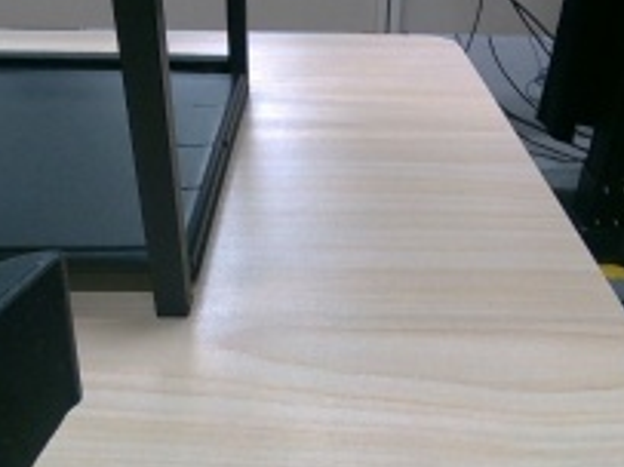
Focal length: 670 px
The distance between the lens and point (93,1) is 135 centimeters.
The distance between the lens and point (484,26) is 147 centimeters.
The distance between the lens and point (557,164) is 146 centimeters.
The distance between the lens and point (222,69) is 30 centimeters.
